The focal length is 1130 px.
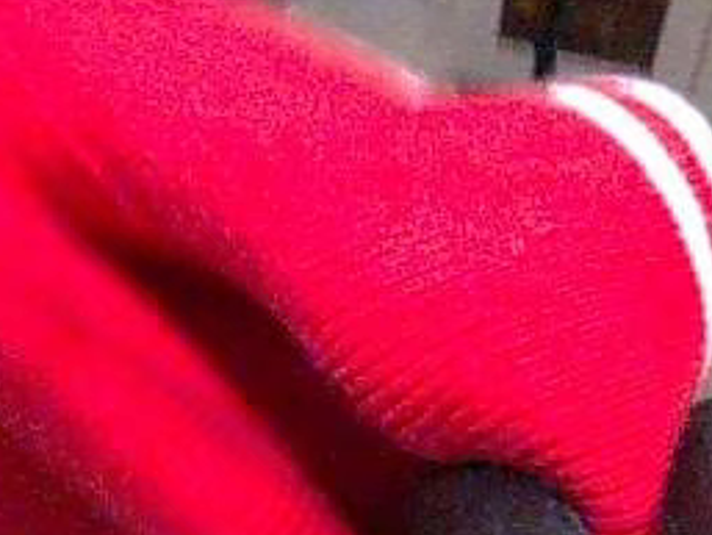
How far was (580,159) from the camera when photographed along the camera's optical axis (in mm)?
86

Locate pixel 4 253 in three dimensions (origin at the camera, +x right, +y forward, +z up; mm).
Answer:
(-27, 92, 1)

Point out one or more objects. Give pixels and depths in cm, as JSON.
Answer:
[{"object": "striped cuff", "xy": [652, 223], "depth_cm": 8.6}]

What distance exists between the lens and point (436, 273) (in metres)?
0.078

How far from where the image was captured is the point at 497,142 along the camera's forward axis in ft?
0.287

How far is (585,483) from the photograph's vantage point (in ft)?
0.242

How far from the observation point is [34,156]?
9.7 cm

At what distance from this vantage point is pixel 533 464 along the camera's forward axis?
0.074 m

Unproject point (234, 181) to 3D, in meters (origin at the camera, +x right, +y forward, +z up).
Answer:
(-0.009, 0.084, 0.006)

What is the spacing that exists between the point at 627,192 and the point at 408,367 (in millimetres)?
24

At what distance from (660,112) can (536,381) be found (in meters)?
0.033

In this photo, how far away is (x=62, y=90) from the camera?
0.097m

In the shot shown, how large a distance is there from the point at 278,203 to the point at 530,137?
0.021 metres

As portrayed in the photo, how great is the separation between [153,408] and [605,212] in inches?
1.47

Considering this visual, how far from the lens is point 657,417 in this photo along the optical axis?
0.259ft
